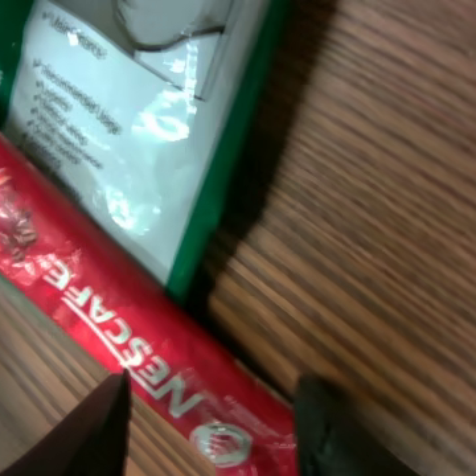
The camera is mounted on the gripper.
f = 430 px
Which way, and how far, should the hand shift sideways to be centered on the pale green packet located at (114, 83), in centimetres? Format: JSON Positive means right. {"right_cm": -2.0}
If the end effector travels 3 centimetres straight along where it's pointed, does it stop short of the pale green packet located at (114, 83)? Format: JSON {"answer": false}
